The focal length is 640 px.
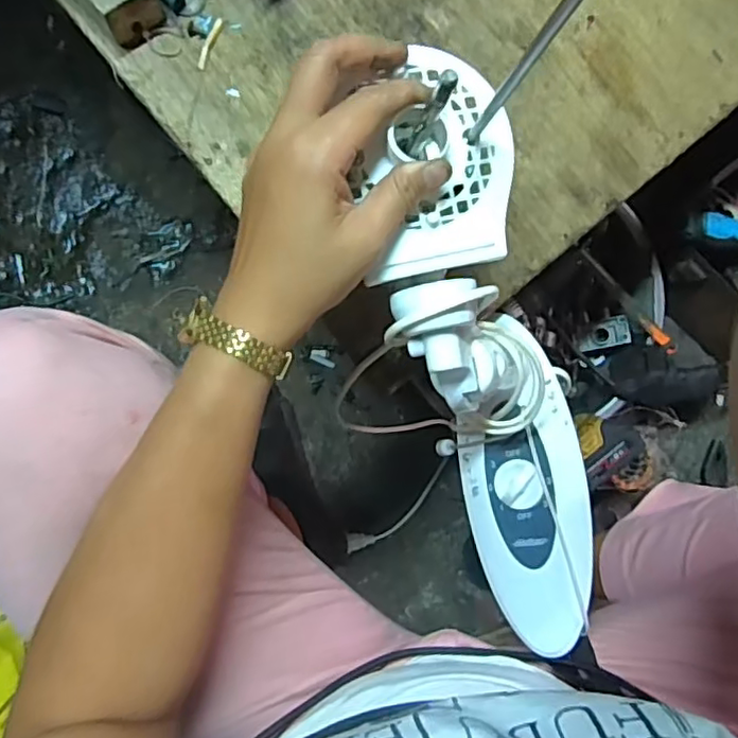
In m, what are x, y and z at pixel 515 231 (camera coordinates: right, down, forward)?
(0.105, -0.098, 0.460)

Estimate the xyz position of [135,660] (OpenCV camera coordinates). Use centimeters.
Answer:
(-10.7, 13.3, 29.3)

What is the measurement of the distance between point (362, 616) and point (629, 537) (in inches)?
10.64

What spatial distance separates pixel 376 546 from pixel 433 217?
0.51 metres

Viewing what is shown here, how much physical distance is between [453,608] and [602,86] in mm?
574

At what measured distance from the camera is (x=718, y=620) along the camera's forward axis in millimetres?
439

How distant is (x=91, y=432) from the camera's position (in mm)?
329

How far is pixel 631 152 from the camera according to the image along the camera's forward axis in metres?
0.47

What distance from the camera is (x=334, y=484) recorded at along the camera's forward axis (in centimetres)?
75.9

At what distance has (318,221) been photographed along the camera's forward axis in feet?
0.96

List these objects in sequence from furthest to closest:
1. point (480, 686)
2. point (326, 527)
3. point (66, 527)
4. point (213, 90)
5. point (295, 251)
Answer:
point (326, 527) → point (213, 90) → point (480, 686) → point (66, 527) → point (295, 251)

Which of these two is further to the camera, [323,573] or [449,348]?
[323,573]

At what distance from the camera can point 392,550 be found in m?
0.76

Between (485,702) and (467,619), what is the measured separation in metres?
0.46

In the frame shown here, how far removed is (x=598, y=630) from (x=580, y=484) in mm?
134

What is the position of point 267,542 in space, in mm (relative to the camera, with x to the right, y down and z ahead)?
(-66, 114, 421)

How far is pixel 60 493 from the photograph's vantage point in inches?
12.77

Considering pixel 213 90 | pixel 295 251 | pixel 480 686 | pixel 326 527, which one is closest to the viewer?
pixel 295 251

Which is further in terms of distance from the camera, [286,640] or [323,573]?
[323,573]

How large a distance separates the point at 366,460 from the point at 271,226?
49.9 centimetres

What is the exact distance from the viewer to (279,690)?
423 millimetres

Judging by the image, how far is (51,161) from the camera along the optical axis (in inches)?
29.64

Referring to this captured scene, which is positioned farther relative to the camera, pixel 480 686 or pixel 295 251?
pixel 480 686
